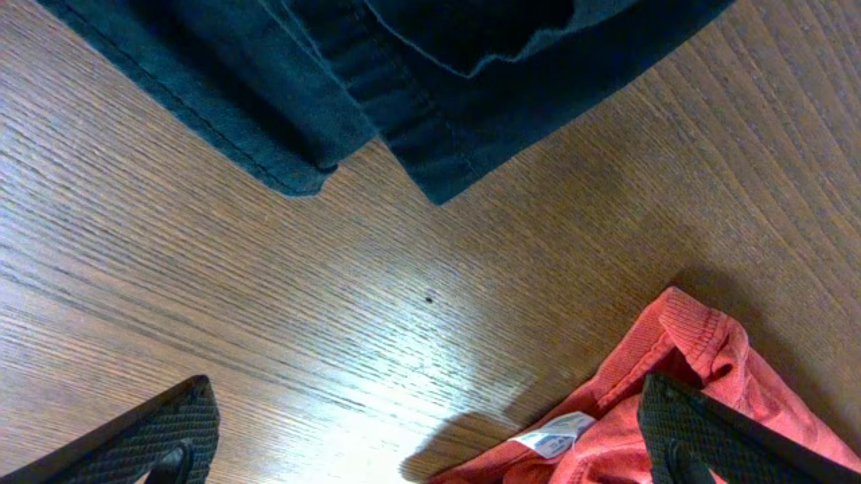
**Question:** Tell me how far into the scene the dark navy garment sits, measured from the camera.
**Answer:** 9.0 cm.

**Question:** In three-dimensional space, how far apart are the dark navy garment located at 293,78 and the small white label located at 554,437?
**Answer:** 18.8 cm.

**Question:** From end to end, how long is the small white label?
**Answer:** 3.3 cm.

